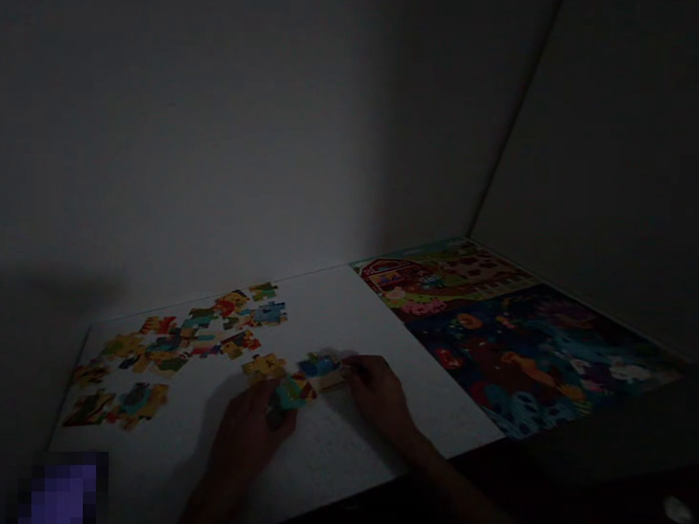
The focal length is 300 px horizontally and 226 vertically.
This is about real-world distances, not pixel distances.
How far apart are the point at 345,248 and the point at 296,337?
11.60 inches

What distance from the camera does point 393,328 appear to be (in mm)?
553

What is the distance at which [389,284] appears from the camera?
0.65m

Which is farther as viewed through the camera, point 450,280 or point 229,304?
point 450,280

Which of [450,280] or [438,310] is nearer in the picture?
[438,310]

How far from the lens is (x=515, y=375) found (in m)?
0.49

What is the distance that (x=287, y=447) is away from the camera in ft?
1.22

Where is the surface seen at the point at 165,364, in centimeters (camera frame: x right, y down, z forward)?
(-31.5, 23.6, 47.3)

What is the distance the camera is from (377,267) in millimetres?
707

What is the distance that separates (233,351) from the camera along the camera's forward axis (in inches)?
19.82

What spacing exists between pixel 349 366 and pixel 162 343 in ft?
1.14

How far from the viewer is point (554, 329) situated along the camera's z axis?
0.57m

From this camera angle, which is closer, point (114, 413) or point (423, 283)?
point (114, 413)

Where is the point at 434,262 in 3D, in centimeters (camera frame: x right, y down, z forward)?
(19.2, 0.0, 73.1)

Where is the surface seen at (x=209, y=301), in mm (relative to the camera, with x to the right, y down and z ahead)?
(-305, 115, 607)

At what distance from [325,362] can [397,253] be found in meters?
0.40

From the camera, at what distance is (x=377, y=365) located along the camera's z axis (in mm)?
433

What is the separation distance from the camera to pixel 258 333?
1.761 feet

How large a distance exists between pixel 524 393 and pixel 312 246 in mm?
476

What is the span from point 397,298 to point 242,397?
0.36 m

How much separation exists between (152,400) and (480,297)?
0.61 metres
